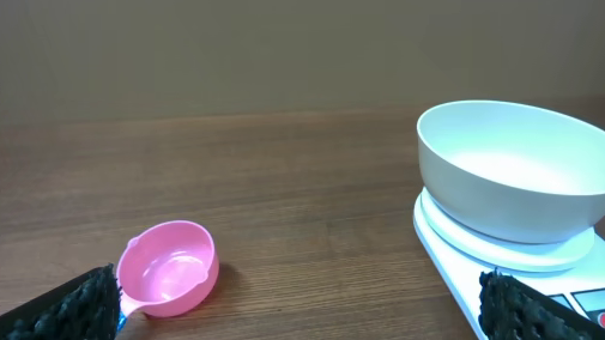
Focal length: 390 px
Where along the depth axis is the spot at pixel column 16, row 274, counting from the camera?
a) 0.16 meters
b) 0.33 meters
b
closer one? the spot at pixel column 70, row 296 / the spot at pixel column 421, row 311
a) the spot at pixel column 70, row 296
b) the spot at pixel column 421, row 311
a
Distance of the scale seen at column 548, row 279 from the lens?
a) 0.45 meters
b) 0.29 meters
b
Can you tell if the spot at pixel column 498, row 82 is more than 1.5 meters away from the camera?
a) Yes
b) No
b
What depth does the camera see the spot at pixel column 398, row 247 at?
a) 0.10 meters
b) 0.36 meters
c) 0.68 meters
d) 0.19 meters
b
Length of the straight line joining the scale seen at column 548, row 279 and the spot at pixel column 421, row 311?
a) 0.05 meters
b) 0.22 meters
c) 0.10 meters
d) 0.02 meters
c
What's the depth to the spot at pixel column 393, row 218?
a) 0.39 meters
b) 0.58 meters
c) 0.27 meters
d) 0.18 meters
a
